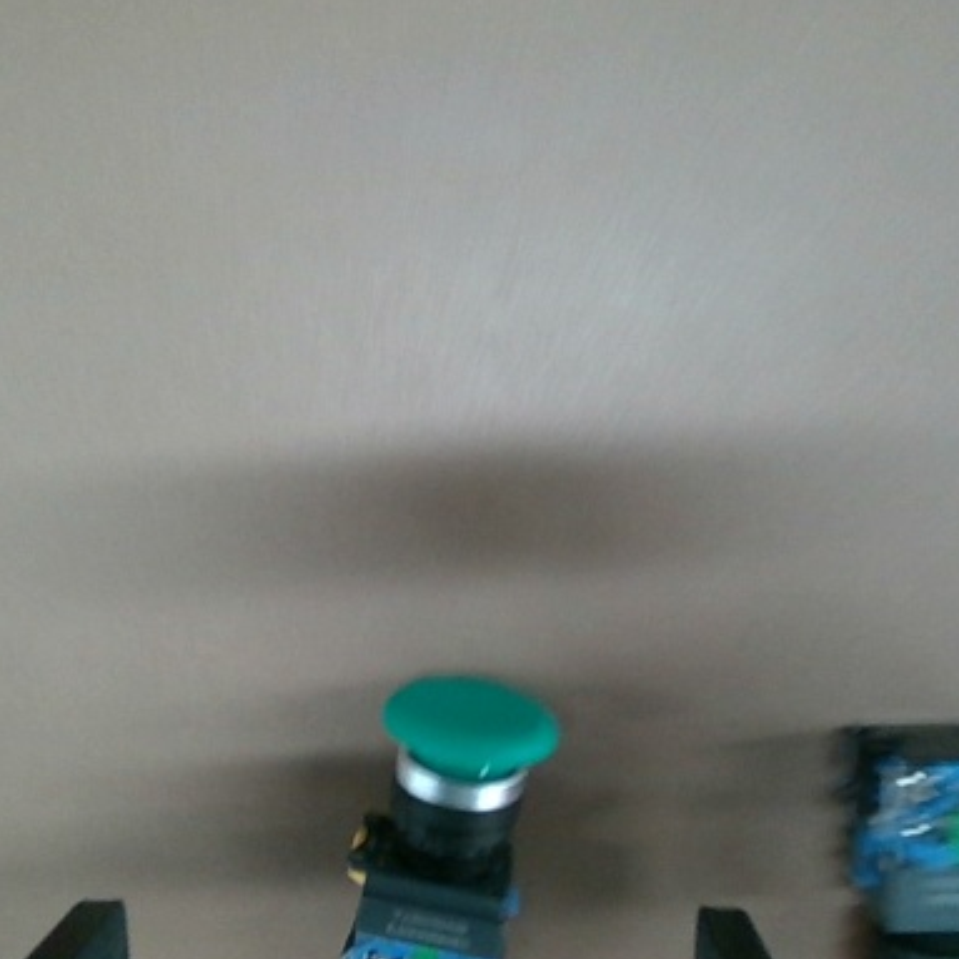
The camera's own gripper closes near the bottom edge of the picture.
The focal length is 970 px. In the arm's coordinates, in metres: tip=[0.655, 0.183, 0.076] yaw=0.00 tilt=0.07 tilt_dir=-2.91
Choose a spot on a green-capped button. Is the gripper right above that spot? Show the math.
Green-capped button: pixel (441, 840)
Spot straight below the gripper: (447, 823)
Offset right in the image ≈ -0.001 m
Offset up in the image ≈ -0.005 m
Image right, in the arm's axes = (cos(yaw), sin(yaw)) = (cos(0.00), sin(0.00)) = (1.000, 0.000)
Image up, in the arm's axes = (-sin(yaw), cos(yaw)) = (0.000, 1.000)
Move = offset right × image right + offset up × image up = -0.001 × (1.000, 0.000) + (-0.005) × (0.000, 1.000) = (-0.001, -0.005) m
Goal = tip + move = (0.655, 0.183) + (-0.001, -0.005) = (0.654, 0.178) m
Length of the move = √((-0.001)² + (-0.005)²) = 0.005 m
Lined up (within 0.02 m)? 0.005 < 0.02, so yes
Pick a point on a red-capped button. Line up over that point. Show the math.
Red-capped button: pixel (952, 910)
Spot straight below the gripper: (447, 823)
Offset right in the image ≈ 0.110 m
Offset up in the image ≈ -0.020 m
Image right, in the arm's axes = (cos(yaw), sin(yaw)) = (cos(0.00), sin(0.00)) = (1.000, 0.000)
Image up, in the arm's axes = (-sin(yaw), cos(yaw)) = (0.000, 1.000)
Move = offset right × image right + offset up × image up = 0.110 × (1.000, 0.000) + (-0.020) × (0.000, 1.000) = (0.110, -0.020) m
Goal = tip + move = (0.655, 0.183) + (0.110, -0.020) = (0.765, 0.163) m
Length of the move = √(0.110² + (-0.020)²) = 0.112 m
Lined up already (within 0.02 m)? 0.112 ≥ 0.02, so no
